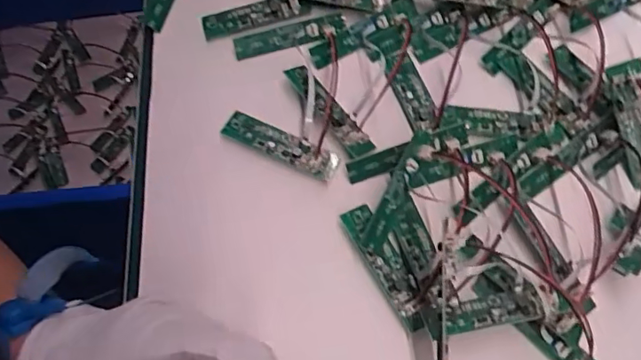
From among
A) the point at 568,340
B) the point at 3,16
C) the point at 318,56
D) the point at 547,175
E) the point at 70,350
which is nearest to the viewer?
the point at 70,350

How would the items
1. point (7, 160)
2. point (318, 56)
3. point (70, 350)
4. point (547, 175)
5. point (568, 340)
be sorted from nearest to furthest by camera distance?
point (70, 350) < point (568, 340) < point (547, 175) < point (318, 56) < point (7, 160)

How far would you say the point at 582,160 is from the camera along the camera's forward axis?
345 millimetres

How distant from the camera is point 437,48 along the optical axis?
37.8 cm

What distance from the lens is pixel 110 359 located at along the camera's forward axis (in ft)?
0.82

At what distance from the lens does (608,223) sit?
32.6 cm

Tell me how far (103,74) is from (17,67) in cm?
15.5

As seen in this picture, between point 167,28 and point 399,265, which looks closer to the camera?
point 399,265

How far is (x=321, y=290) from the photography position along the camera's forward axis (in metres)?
0.34

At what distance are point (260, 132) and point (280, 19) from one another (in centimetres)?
9.6

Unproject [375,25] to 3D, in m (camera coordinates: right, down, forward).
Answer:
(0.041, -0.115, 0.383)

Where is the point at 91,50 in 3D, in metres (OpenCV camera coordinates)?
(-0.361, -0.204, 0.814)

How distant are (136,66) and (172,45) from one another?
1.561ft

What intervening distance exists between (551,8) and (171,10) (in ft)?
0.94

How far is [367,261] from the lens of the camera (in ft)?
1.04

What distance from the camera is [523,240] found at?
318 millimetres

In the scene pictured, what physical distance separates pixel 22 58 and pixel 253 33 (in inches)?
24.93

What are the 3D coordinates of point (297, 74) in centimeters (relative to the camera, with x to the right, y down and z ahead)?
(-1.6, -7.6, 37.0)

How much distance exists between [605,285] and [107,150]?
0.68m

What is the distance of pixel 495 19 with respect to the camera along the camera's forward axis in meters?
0.39

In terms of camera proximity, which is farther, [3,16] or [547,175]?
[3,16]

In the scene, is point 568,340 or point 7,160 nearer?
point 568,340

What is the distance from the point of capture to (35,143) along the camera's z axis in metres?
0.78
